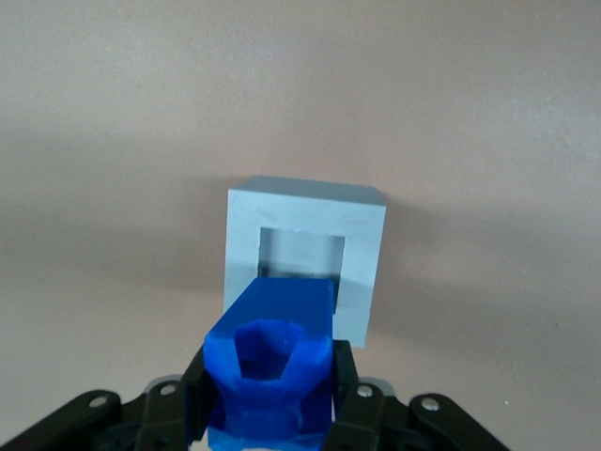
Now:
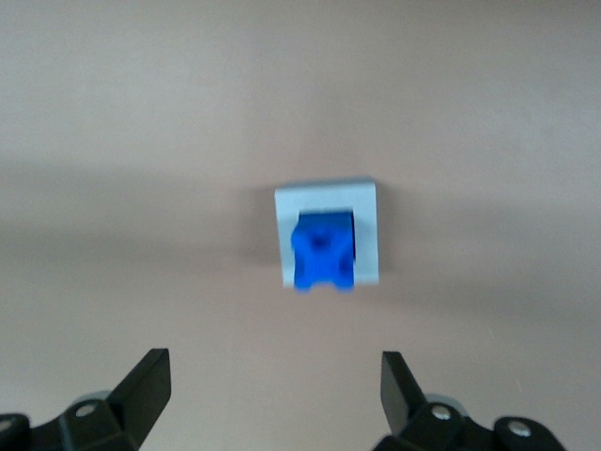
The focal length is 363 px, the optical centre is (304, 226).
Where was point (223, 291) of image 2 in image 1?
[145, 320]
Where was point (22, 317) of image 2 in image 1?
out of view
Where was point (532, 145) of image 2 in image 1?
out of view
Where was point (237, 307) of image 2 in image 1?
[161, 344]
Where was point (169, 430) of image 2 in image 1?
out of view
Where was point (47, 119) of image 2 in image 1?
out of view
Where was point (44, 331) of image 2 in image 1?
out of view
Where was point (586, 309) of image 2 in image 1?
out of view
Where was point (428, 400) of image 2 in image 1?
on the gripper
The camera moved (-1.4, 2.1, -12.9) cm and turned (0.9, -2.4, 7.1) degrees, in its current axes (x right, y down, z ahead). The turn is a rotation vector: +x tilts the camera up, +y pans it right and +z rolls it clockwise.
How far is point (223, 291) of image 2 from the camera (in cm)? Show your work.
Same point in image 1: (145, 320)
Lens distortion: small
With the camera's turn undone = (145, 320) rotated by (-0.9, 2.4, -7.1) degrees = (175, 342)
Parallax in y = 342 - 291 = 51 px
Pixels from centre = 342 - 226 = 116 px
Depth = (focal length × move down - pixels from centre × move ahead) / parallax = (363 × 2.1 - 116 × (-12.9)) / 51 = (762.3 - (-1496.4)) / 51 = 2258.7 / 51 = 44.3 cm
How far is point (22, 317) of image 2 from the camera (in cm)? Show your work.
Same point in image 1: out of view, so can't triangulate
Depth ≈ 47.7 cm
